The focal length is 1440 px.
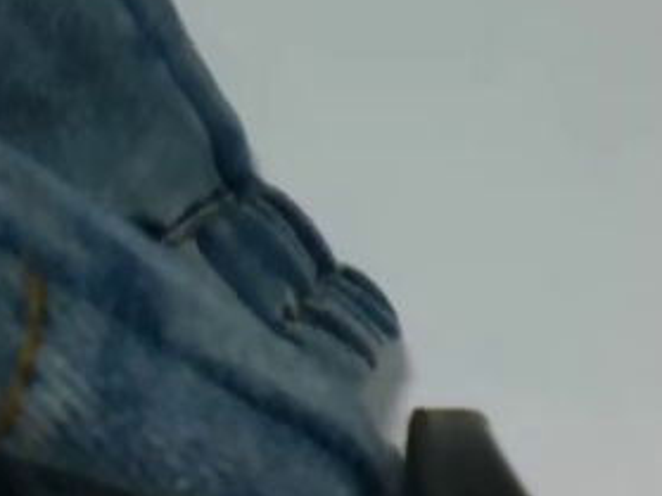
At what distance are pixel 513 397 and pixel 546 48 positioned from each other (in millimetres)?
75

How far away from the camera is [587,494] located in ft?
0.920

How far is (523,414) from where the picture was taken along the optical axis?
0.279 metres

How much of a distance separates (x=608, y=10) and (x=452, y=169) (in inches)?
2.29

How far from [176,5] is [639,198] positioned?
0.106 metres

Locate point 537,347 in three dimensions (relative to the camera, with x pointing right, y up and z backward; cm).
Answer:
(4.0, -1.9, -28.4)

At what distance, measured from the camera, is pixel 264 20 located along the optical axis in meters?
0.275

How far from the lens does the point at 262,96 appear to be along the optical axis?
0.888 feet

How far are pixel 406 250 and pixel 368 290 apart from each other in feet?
0.041

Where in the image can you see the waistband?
[266, 252]

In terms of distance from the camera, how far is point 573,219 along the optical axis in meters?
0.295

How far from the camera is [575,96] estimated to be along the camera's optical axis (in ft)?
0.995

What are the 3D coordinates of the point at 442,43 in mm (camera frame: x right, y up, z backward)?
(23, 42, -292)

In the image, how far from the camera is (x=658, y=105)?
312mm

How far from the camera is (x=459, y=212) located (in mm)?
284
